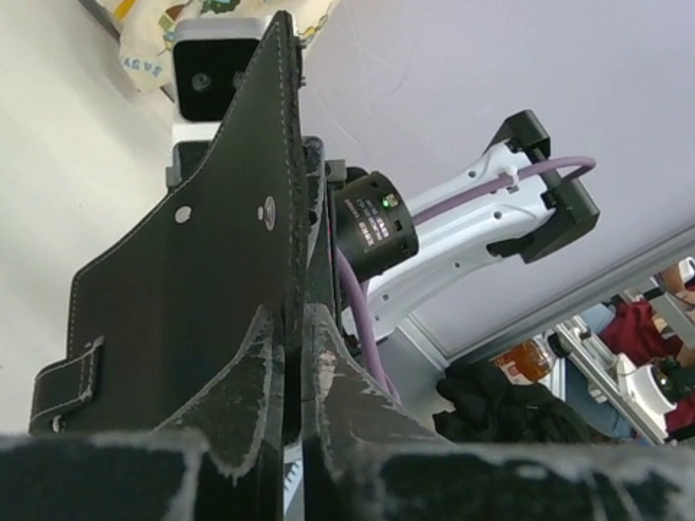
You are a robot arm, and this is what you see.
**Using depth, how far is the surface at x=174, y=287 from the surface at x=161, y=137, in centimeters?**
About 69.5 cm

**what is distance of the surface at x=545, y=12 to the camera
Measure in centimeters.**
About 78.6 cm

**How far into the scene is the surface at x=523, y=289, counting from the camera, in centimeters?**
About 97.4 cm

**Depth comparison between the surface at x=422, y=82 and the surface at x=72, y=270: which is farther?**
The surface at x=422, y=82

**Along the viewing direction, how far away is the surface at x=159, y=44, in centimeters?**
About 75.2 cm

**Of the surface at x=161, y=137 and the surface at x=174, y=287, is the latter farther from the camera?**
No

